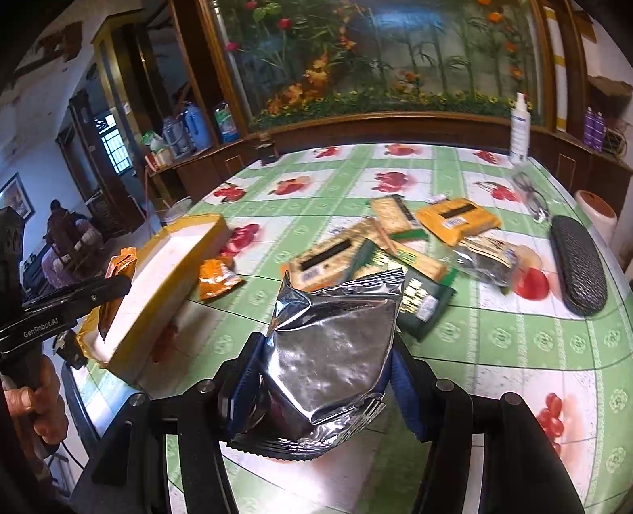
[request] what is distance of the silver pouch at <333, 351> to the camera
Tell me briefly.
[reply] Roughly 3.9 in from the viewpoint.
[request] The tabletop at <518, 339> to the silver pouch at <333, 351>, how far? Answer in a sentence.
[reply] I'd say 7.3 in.
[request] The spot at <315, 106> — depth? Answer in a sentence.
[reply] It's about 47.8 in away.
